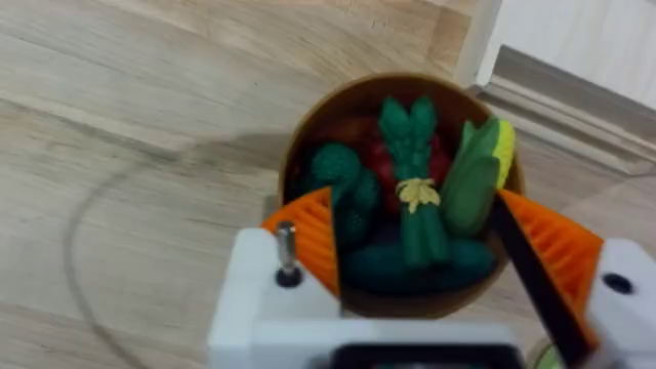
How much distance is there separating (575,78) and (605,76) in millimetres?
22

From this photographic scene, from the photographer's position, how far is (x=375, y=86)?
0.213 metres

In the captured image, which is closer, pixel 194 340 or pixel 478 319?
pixel 194 340

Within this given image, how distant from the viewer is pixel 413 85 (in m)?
0.214

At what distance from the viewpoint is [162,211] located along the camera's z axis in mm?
281

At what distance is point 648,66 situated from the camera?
0.276 m

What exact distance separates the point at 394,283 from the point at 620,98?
223mm

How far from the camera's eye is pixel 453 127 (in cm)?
23.7

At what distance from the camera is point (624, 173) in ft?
1.079

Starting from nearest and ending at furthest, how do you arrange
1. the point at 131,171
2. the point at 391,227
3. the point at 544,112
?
the point at 391,227 → the point at 131,171 → the point at 544,112

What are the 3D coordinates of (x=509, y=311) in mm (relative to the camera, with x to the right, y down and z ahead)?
(154, 102, 311)

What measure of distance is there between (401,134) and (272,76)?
133 mm

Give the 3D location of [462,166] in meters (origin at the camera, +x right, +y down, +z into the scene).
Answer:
(0.078, -0.012, 0.210)

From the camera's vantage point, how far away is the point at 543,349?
31.3 centimetres

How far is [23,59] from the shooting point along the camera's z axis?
10.74 inches

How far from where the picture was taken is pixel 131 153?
0.917 ft

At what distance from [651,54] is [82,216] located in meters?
0.437

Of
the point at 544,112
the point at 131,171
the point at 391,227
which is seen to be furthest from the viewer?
the point at 544,112

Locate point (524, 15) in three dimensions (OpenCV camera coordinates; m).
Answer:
(0.142, -0.123, 0.266)

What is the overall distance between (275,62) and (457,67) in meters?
0.149

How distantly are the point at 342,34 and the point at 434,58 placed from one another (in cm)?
7.9

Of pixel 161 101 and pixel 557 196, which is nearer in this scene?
pixel 161 101

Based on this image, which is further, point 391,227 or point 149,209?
point 149,209
